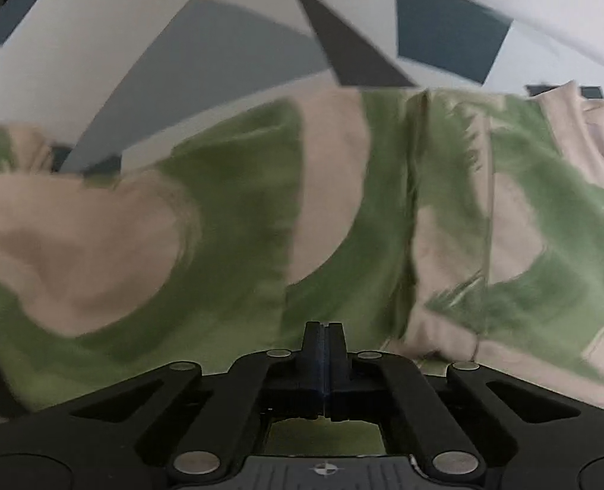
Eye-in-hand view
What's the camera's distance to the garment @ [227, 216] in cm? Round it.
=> 16 cm
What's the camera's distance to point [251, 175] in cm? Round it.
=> 17 cm
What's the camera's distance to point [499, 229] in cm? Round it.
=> 18 cm
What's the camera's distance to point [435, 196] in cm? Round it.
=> 19 cm
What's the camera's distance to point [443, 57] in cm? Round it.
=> 26 cm
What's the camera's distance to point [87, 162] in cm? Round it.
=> 19 cm
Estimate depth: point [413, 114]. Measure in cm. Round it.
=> 20 cm
